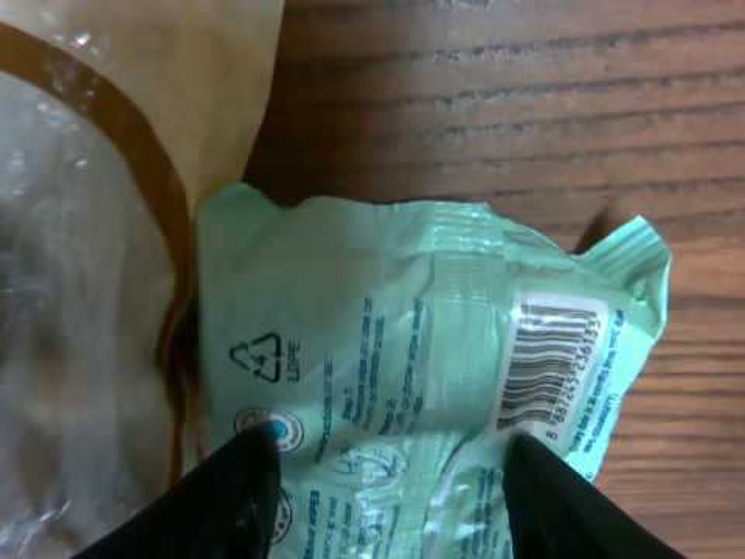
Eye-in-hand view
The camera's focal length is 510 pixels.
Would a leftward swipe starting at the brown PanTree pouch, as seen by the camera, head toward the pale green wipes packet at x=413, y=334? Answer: no
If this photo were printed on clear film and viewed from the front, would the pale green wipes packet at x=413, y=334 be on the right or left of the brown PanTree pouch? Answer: right
